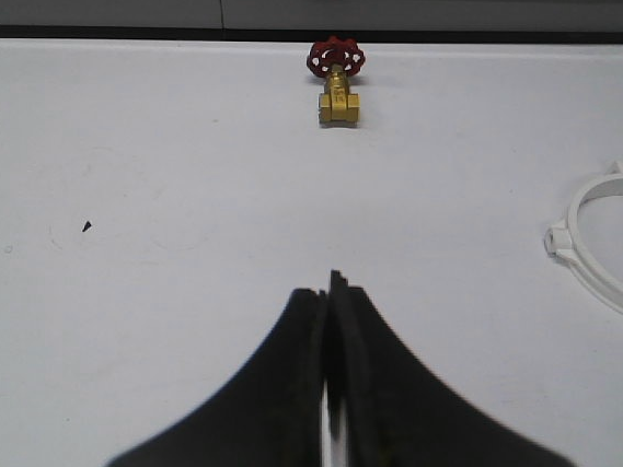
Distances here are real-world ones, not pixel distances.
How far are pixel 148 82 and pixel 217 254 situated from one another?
0.664 ft

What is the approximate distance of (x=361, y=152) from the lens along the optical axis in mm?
442

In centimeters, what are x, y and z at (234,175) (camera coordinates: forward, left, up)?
(42.3, 6.0, 4.6)

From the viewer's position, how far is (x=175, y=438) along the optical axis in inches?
2.59

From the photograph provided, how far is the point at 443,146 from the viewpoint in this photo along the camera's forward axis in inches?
17.66

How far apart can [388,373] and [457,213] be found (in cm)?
33.9

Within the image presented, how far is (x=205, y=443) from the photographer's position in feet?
0.212

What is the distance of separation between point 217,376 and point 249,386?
0.261 meters

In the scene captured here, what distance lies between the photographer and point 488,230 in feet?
1.303

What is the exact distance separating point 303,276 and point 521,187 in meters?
0.191

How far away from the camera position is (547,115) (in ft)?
1.553

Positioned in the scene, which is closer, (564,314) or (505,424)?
(505,424)

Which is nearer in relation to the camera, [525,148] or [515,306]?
[515,306]

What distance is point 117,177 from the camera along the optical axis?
0.418 m

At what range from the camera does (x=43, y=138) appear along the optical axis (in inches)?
17.35

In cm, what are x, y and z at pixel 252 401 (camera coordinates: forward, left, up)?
(7.5, 0.8, -2.3)

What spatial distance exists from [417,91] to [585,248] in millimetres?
208

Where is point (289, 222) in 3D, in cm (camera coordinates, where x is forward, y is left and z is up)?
(39.8, 1.6, 0.8)

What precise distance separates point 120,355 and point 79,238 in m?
0.098

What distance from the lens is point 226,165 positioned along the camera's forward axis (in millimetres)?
429

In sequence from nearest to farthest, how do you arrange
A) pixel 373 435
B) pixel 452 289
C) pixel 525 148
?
1. pixel 373 435
2. pixel 452 289
3. pixel 525 148

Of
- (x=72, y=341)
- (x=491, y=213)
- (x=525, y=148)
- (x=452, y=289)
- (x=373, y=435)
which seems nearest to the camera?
(x=373, y=435)

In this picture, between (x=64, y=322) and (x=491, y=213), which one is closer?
(x=64, y=322)
